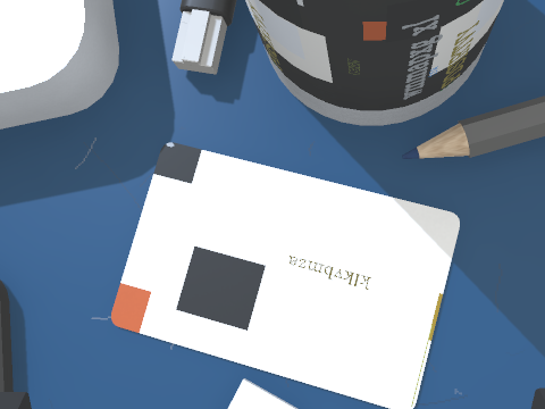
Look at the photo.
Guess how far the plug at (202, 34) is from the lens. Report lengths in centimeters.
19.6
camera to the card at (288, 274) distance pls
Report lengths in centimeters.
19.2
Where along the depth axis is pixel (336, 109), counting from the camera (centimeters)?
18.7
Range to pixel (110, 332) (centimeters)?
19.8
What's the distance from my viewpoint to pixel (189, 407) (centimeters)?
19.1
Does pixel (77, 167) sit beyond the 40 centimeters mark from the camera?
No
